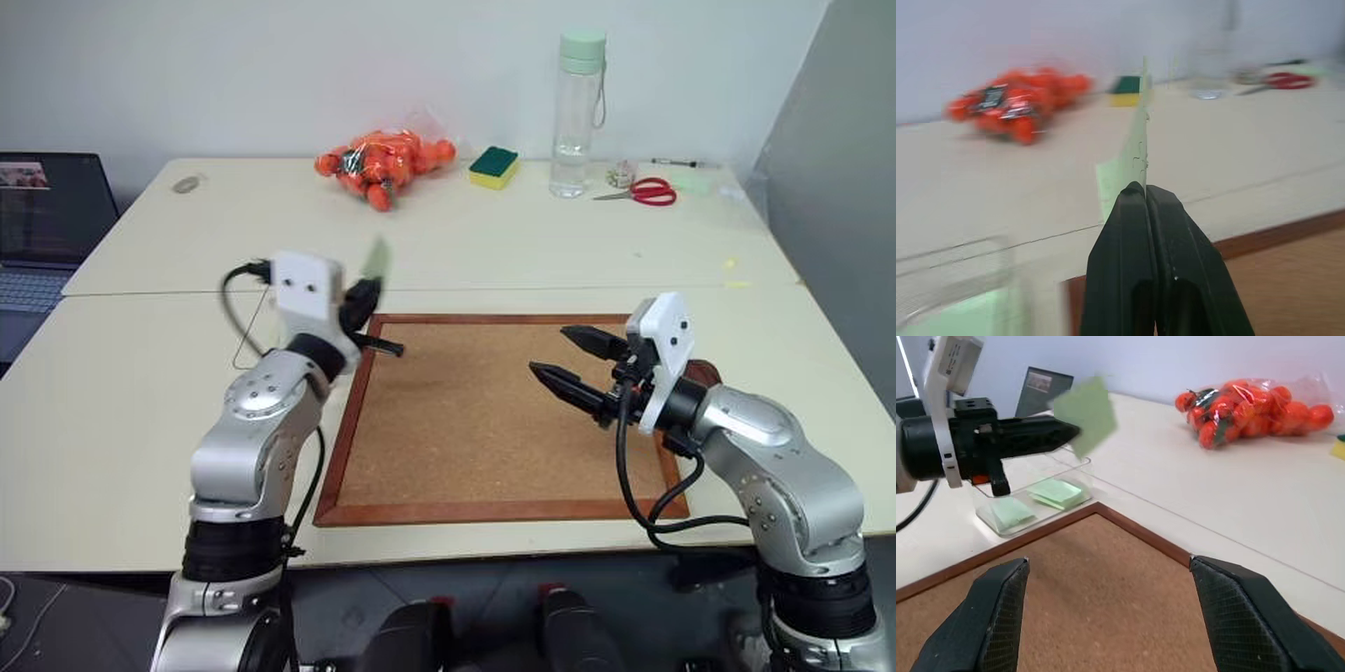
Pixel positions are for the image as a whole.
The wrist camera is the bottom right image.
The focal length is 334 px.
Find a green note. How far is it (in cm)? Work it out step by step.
Location: (1088, 413)
Opposite edges: (1072, 386), (1102, 440)
Apparent size = sqrt((1102 - 1072)^2 + (440 - 386)^2) = 62 px
Actual size ≈ 5.0 cm
Depth = focal length * actual size / apparent size = 334 * 5.0 / 62 = 26.9 cm
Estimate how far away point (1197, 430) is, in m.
0.564
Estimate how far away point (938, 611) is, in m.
0.288
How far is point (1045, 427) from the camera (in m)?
0.267
